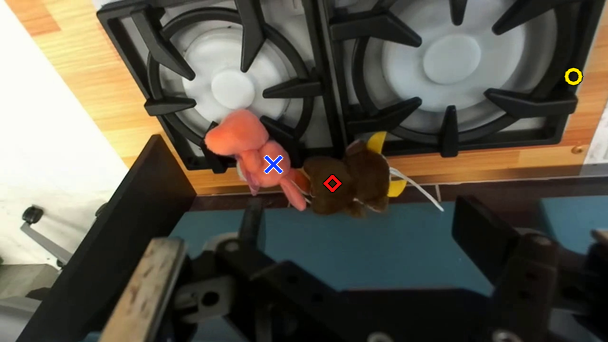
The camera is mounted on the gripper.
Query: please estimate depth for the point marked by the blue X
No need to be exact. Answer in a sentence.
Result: The z-distance from the camera to the point marked by the blue X is 24 centimetres.
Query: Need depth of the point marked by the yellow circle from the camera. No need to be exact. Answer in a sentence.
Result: In camera coordinates, the point marked by the yellow circle has a depth of 20 centimetres.
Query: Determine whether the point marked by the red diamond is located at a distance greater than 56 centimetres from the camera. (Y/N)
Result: N.
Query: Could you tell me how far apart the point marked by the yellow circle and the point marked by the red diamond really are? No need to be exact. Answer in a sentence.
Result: From the point marked by the yellow circle to the point marked by the red diamond it is 15 centimetres.
